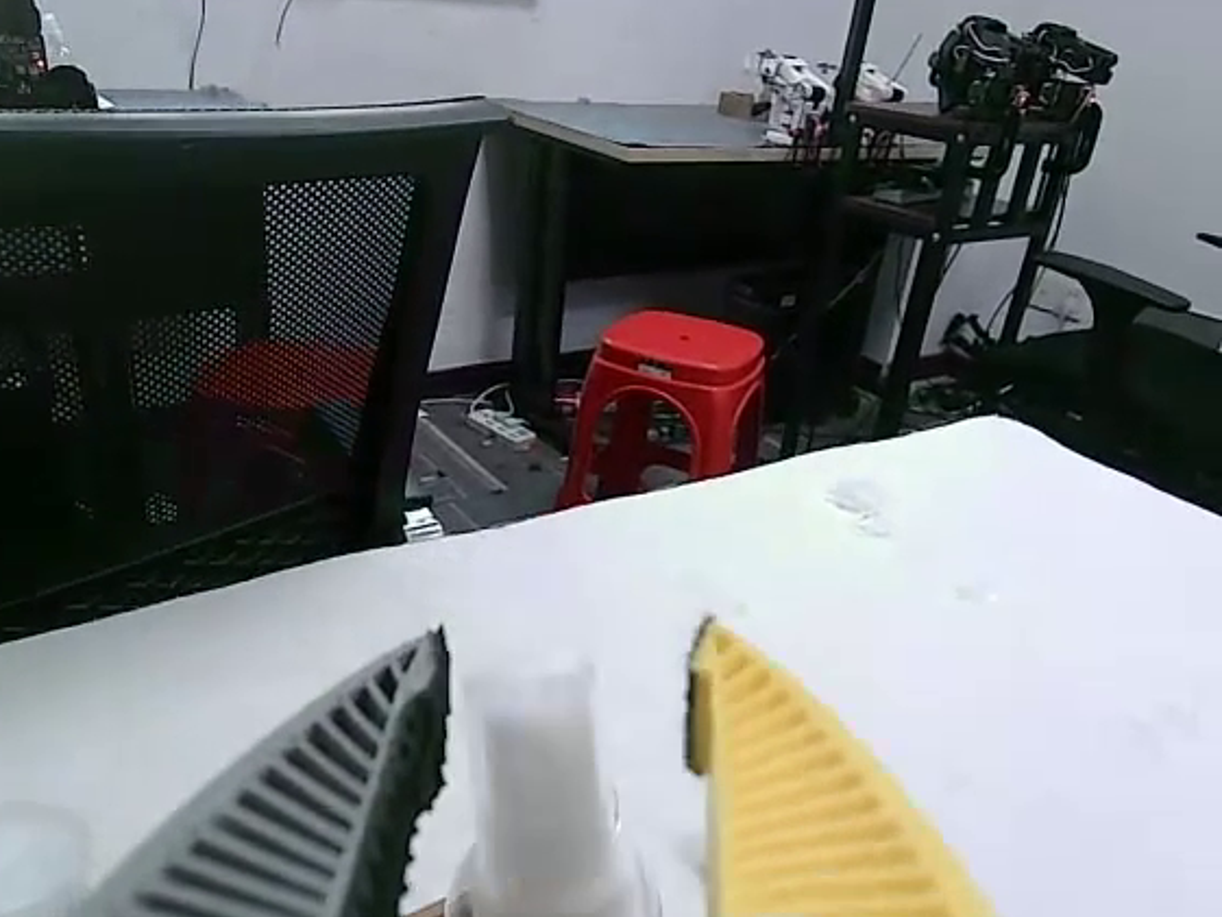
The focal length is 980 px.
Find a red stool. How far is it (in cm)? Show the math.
Position in the image: (665, 395)
Edges: (578, 402), (759, 439)
Size in the image = √((759 − 578)² + (439 − 402)²) = 185 px
Real size ≈ 37.6 cm
Distance from the camera = focal length × real size / size in the image = 980 × 37.6 / 185 = 199.2 cm
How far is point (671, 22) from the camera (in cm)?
232.8
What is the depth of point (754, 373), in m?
1.90
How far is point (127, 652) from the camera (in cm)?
40.5
